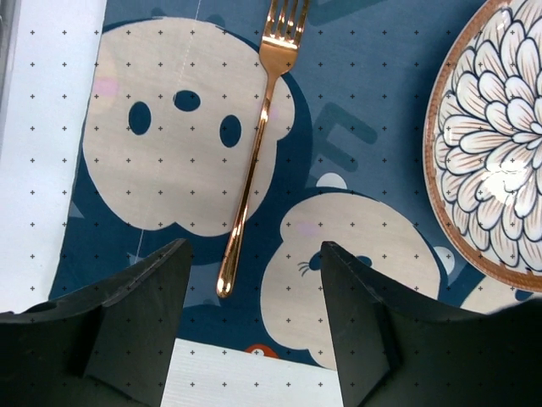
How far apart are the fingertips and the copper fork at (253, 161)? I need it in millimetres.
81

